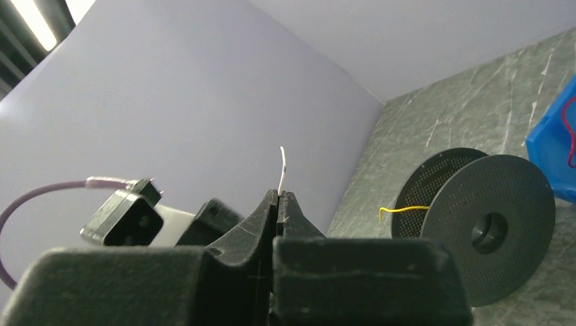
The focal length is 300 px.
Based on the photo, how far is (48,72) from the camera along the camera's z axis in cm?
70.7

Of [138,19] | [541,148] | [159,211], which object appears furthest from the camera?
[138,19]

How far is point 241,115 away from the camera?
86.0 centimetres

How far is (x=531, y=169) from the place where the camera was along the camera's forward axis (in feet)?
1.165

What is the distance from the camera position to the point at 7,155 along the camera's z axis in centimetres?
66.5

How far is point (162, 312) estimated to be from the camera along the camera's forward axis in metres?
0.029

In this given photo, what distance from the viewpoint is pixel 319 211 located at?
924 millimetres

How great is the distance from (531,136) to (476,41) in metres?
0.390

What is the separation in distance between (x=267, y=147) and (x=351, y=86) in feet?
1.224

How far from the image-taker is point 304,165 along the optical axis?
3.019ft

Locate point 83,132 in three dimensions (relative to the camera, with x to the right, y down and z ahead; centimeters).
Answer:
(-51.8, -7.3, 71.9)

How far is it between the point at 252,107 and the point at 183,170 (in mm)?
268

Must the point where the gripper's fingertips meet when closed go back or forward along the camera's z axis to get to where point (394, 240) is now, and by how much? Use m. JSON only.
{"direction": "back", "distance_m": 0.116}

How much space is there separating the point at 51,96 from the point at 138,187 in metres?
0.697

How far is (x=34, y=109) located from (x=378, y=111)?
3.223 feet

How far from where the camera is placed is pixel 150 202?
22.6cm

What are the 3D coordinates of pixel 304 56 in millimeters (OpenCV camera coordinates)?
(36, -342, 955)

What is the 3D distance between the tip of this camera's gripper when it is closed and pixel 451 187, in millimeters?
261

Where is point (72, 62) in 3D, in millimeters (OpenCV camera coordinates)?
(-550, -246, 724)

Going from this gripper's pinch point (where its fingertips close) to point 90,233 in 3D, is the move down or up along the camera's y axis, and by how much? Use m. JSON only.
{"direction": "down", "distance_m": 0.031}

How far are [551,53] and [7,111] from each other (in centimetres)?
115.4

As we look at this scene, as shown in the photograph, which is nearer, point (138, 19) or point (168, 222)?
point (168, 222)

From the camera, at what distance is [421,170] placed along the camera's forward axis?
1.294ft

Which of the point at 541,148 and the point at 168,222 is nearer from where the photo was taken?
the point at 168,222

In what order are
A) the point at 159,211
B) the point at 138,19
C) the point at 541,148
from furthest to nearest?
the point at 138,19 → the point at 541,148 → the point at 159,211

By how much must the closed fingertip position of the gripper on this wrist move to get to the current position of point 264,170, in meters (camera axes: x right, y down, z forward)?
(-0.079, 0.008, 0.722)

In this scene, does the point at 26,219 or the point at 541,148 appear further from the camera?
the point at 26,219
